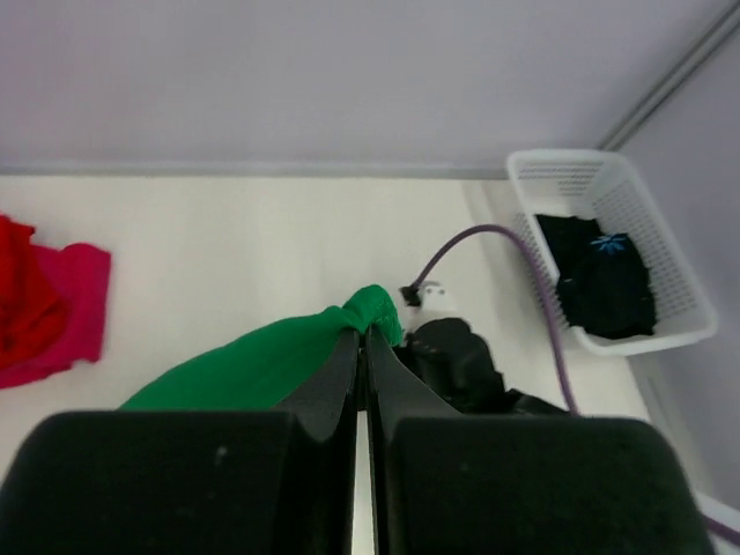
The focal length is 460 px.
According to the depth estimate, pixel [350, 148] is 73.6 cm from the camera.
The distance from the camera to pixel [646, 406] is 72.6 cm.
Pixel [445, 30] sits 56.9 cm from the camera.
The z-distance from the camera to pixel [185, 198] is 68.3 cm.
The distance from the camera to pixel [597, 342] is 64.2 cm.
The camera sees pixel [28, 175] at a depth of 64.7 cm.
